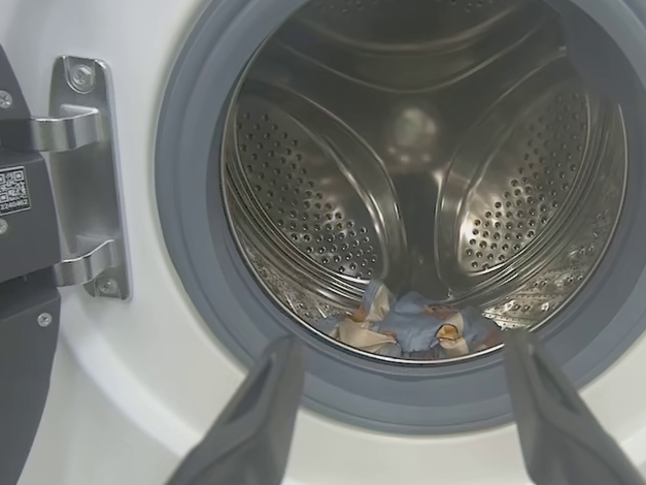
How far is the steel drum @ (418, 164) located from the point at (21, 220)? Tell me briefly. -> approx 46.3 cm
Which is nearer to us in this shot, the point at (21, 220) or the point at (503, 147)? Tell me briefly. -> The point at (21, 220) is nearer the lens.
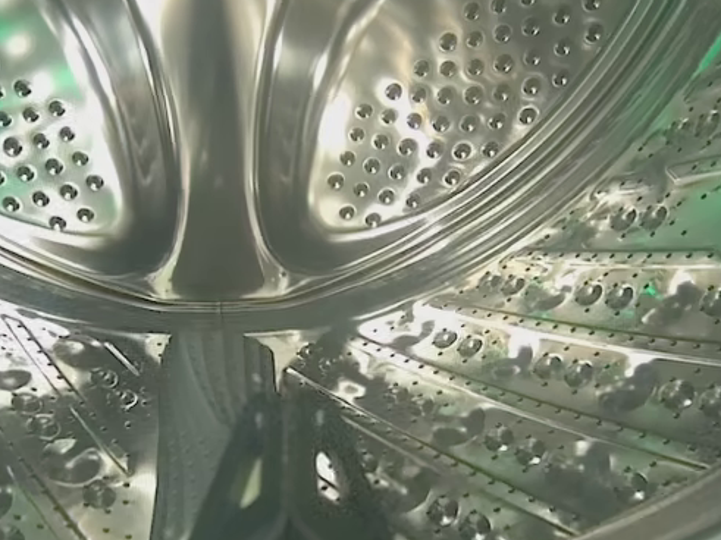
How far is the point at (297, 250) located from the point at (544, 33)? Tell me briefly. -> approx 17.7 cm
Which is nearer to us in this shot, the point at (571, 197) or the point at (6, 2)? Tell me briefly. -> The point at (6, 2) is nearer the lens.
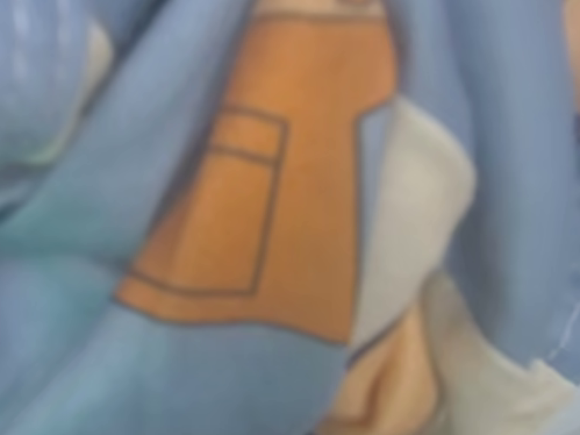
How far is the hanging clothes @ (162, 176) located from the point at (472, 279)? Tell me briefly. -> approx 4.0 cm
